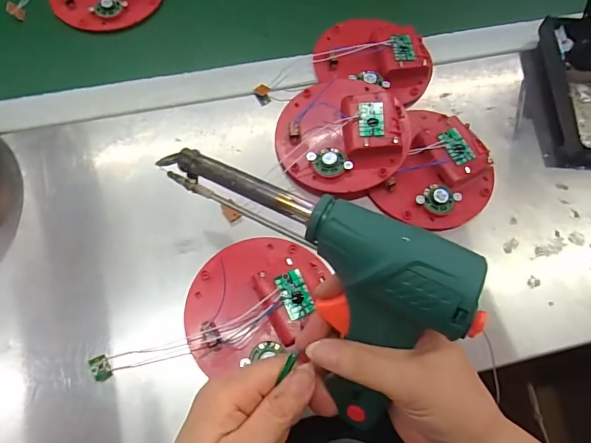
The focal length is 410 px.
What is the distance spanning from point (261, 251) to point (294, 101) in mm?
161

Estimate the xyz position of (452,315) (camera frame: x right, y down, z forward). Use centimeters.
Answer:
(7.1, 4.3, 18.6)

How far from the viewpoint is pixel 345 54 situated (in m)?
0.430

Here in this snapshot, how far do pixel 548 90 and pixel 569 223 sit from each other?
0.511ft

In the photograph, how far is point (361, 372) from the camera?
21.6cm

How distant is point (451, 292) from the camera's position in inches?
7.27

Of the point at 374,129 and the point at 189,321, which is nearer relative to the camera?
the point at 189,321

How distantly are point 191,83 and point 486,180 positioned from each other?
0.304 m

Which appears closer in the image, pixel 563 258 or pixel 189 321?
pixel 189 321

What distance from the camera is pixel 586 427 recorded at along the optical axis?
92.0 cm

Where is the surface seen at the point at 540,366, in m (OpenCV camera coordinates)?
(0.622, 0.368, 1.052)

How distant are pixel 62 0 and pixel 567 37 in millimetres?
556

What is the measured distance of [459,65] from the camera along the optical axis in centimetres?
45.5

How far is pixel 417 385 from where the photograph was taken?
0.690ft

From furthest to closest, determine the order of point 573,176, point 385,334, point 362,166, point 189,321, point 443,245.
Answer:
point 573,176 → point 362,166 → point 189,321 → point 385,334 → point 443,245

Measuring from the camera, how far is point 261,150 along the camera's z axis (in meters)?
0.397

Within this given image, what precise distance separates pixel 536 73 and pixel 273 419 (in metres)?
0.464

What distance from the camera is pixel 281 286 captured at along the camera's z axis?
31.6cm

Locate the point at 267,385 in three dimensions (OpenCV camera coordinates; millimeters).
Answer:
(-16, 92, 230)

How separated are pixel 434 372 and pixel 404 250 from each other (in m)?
0.071

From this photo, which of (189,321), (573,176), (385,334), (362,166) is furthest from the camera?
(573,176)

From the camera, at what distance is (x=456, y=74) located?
44.7 centimetres
